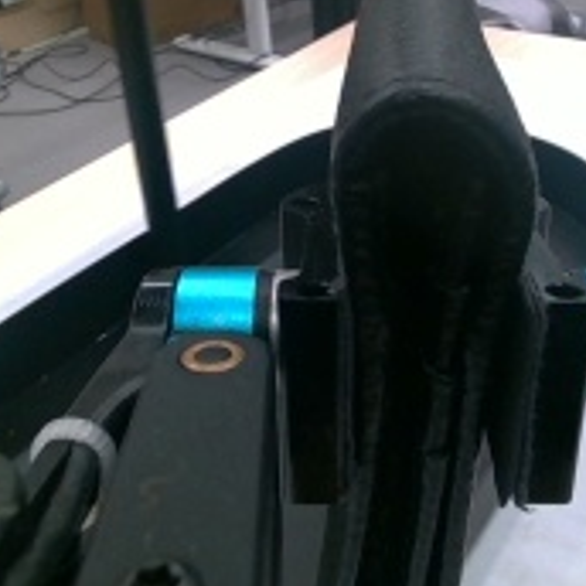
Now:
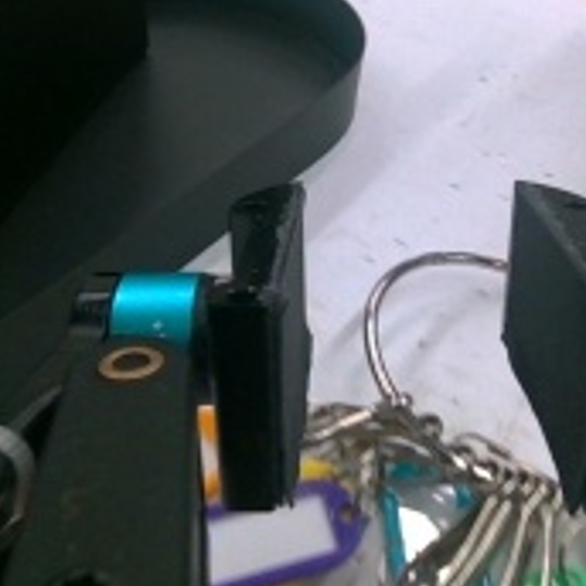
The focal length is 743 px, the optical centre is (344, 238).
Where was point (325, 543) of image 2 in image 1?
out of view
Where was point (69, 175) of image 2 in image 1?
hidden
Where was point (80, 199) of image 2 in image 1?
hidden
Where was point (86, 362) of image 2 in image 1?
on the gripper
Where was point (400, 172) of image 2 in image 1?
out of view
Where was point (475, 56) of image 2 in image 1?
out of view
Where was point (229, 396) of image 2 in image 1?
on the gripper
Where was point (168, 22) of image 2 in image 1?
hidden
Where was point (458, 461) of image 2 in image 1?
out of view
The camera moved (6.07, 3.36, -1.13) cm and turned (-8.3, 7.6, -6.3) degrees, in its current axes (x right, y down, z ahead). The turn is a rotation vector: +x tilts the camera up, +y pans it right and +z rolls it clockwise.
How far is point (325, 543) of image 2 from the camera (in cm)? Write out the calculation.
In image 1: out of view, so can't triangulate
Depth by eye ≈ 16.2 cm
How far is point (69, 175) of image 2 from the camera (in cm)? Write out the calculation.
In image 1: hidden, so can't triangulate
Depth by eye ≈ 26.2 cm
